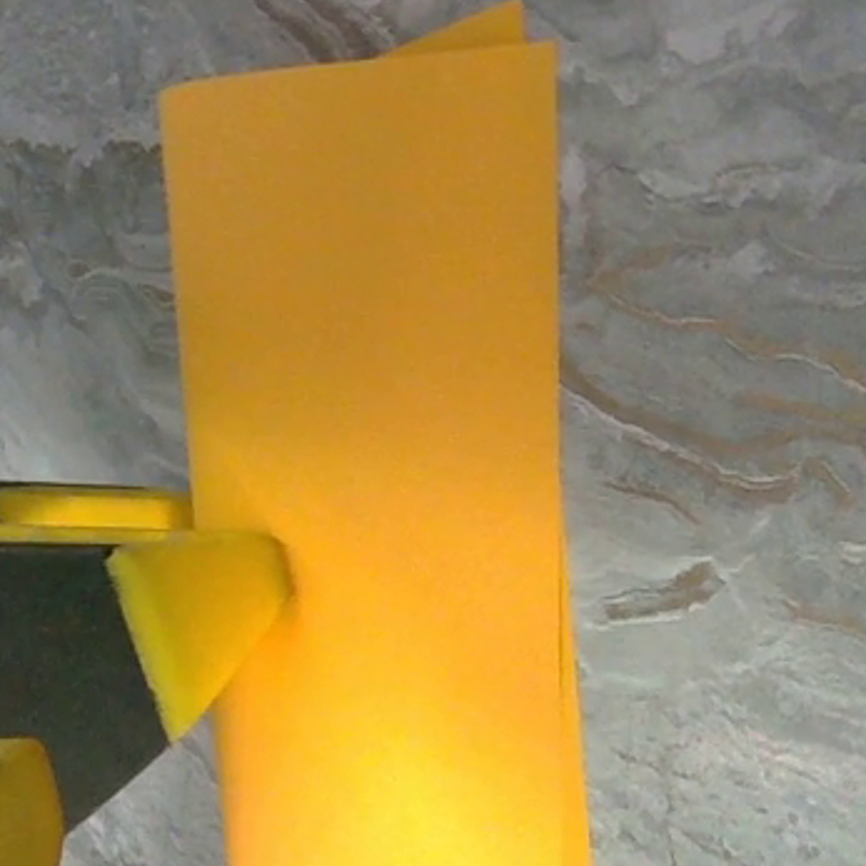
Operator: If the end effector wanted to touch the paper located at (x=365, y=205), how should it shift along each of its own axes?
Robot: 0.8 inches to the left; 1.1 inches up; 4.6 inches forward
